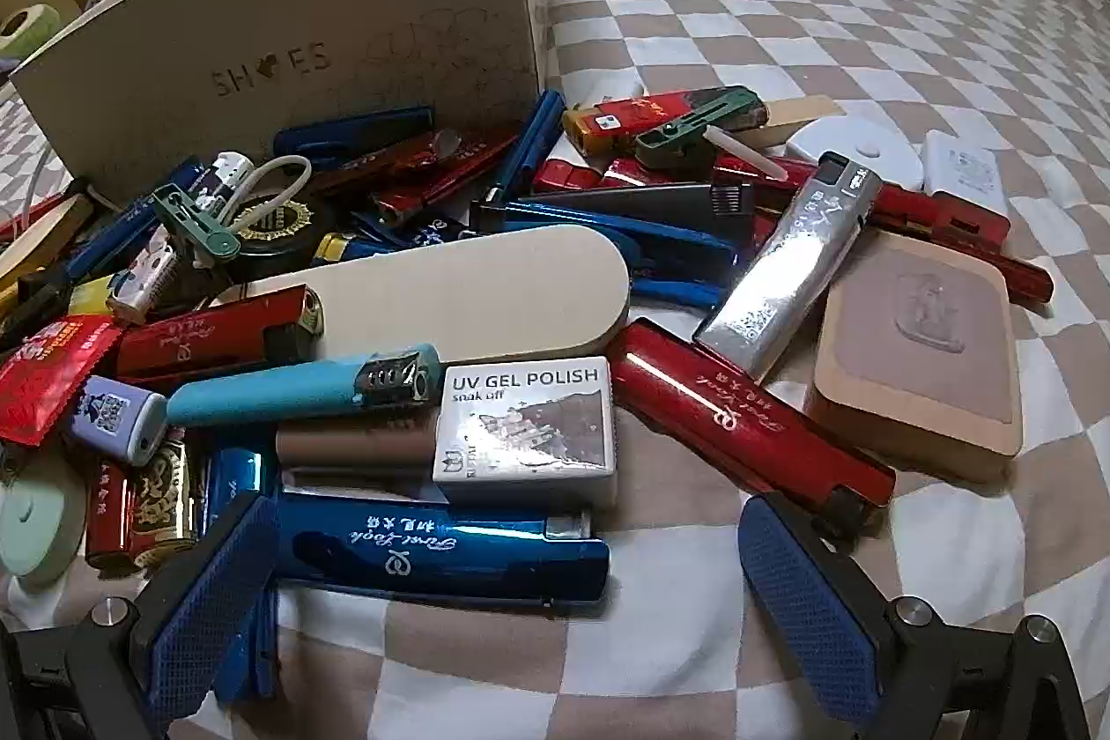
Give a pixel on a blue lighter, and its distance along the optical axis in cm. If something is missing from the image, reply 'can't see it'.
column 447, row 549, 10.9 cm
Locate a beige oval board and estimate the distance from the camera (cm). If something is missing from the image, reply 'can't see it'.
column 473, row 297, 13.7 cm
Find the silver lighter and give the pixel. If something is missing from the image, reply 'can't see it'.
column 795, row 270
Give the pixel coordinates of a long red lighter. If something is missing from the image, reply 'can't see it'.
column 751, row 421
